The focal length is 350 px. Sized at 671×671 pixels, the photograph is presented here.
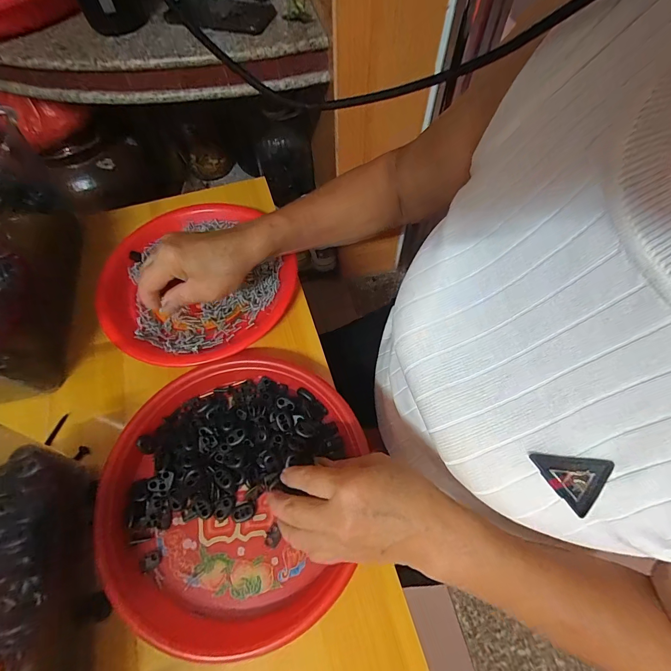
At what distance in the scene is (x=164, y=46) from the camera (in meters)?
0.517

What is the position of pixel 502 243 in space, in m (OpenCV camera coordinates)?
(0.100, -0.056, 0.208)

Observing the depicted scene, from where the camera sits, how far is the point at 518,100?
0.200 metres

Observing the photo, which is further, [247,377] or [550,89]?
[247,377]

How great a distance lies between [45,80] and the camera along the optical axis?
548 millimetres

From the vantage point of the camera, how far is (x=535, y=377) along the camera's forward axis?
194 mm

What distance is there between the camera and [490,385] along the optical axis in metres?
0.216

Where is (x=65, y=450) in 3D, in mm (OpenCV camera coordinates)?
(-272, 115, 347)

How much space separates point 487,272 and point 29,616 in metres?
0.390

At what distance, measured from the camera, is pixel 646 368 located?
0.151 m

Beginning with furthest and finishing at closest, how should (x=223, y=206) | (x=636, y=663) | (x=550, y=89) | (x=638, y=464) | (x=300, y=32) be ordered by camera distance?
(x=300, y=32), (x=223, y=206), (x=636, y=663), (x=550, y=89), (x=638, y=464)

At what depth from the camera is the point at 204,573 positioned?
298mm

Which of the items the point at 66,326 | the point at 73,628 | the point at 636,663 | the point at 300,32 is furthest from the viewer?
the point at 300,32

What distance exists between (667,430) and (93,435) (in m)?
0.455

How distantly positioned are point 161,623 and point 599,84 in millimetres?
445

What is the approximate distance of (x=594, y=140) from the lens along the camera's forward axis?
0.159 m

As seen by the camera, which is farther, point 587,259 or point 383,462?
point 383,462

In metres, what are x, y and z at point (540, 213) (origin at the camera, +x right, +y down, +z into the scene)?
(0.110, -0.065, 0.185)

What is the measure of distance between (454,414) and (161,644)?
0.906 feet

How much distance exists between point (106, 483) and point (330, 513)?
218mm

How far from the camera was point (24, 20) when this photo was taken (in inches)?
22.02

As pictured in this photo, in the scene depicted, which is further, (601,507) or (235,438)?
(235,438)

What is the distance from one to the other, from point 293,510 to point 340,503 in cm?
4.0
